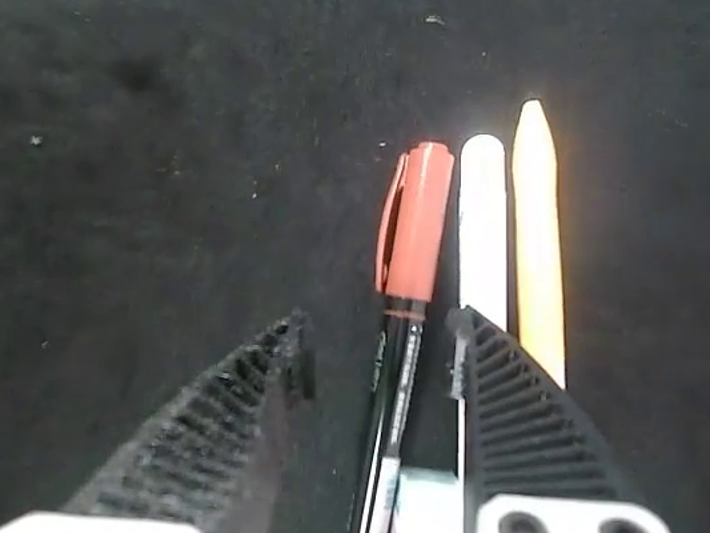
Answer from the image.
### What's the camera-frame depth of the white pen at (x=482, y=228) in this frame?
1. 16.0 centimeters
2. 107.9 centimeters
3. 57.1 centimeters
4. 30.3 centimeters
1

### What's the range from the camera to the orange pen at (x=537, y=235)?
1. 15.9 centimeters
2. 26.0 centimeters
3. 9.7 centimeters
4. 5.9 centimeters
1

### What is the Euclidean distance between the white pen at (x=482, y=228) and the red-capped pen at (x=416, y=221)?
1.8 centimeters

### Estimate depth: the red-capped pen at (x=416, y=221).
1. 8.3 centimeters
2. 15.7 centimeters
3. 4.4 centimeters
2

